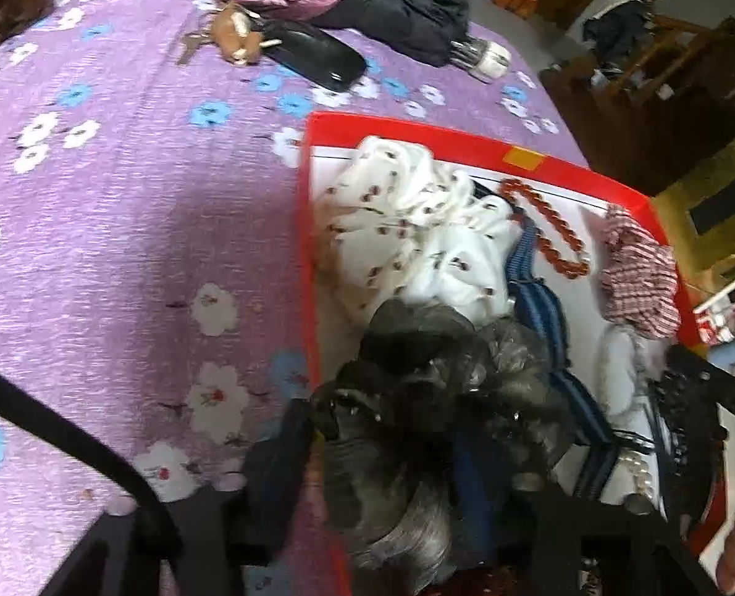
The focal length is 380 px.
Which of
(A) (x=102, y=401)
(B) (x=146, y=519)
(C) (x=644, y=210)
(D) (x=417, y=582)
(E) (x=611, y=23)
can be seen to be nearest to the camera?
(B) (x=146, y=519)

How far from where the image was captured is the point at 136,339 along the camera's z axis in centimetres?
12.4

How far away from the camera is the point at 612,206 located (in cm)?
21.2

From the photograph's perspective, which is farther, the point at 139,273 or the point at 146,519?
the point at 139,273

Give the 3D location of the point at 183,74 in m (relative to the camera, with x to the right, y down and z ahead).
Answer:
(-0.111, -0.135, 0.180)

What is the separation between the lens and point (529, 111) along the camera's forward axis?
287mm

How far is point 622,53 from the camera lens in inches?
67.16

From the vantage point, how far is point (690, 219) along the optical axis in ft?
3.821

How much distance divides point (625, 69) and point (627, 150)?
80.5 centimetres

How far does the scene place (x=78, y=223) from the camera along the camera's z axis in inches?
5.10

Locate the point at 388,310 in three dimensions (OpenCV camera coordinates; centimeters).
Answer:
(0.7, 0.4, 13.0)

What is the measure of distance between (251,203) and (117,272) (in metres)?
0.066

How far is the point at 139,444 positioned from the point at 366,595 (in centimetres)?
9.6

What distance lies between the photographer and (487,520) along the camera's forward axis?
6.6 cm

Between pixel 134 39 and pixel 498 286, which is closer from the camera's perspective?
pixel 498 286

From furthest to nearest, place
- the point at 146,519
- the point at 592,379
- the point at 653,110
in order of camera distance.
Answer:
the point at 653,110 > the point at 592,379 > the point at 146,519

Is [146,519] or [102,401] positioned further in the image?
[102,401]

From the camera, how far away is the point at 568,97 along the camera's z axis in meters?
2.028

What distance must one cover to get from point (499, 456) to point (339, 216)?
102 millimetres

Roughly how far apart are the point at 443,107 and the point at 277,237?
16.7 cm

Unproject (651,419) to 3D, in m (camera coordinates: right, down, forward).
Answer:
(0.177, 0.075, 0.180)

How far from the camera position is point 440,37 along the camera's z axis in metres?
0.242

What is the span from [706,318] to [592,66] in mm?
1894
